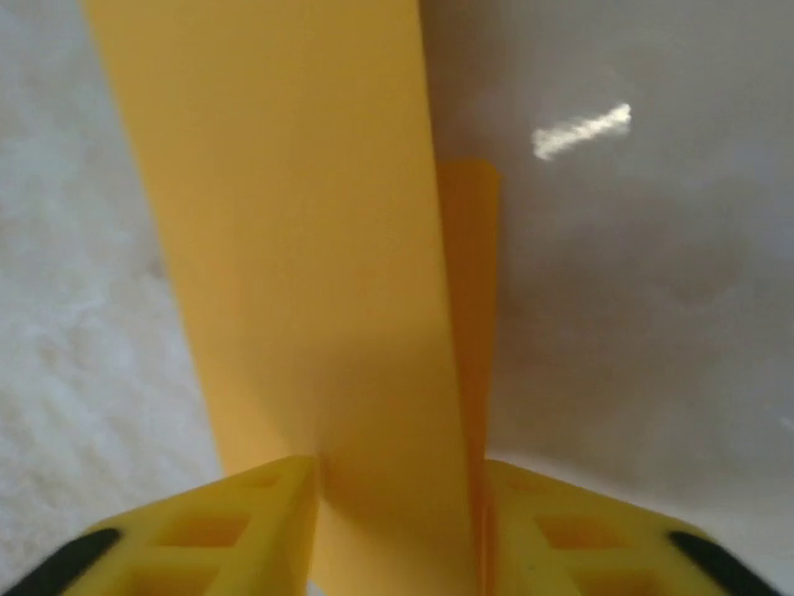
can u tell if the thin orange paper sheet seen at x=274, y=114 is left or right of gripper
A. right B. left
B
